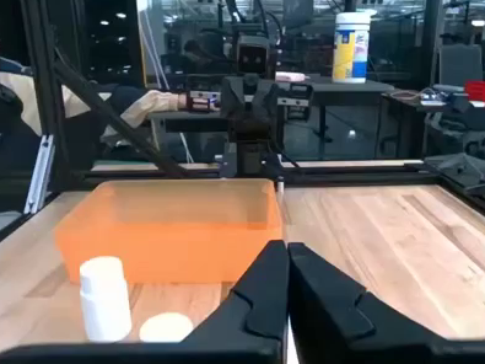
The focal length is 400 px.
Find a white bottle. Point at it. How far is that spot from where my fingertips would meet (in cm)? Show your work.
Where the fingertips would meet: pixel (290, 256), depth ≈ 10.9 cm
White bottle: pixel (103, 283), depth ≈ 33.9 cm
Forward = object depth - fingertip depth = 33.9 - 10.9 = 23.0 cm
Right of the fingertips ≈ -13.7 cm
Down from the fingertips ≈ 6.2 cm
Distance = sqrt(forward^2 + right^2 + down^2) = sqrt(23.0^2 + (-13.7)^2 + 6.2^2) = 27.5 cm
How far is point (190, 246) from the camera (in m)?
0.423
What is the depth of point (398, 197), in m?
0.713
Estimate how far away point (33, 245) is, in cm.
54.1
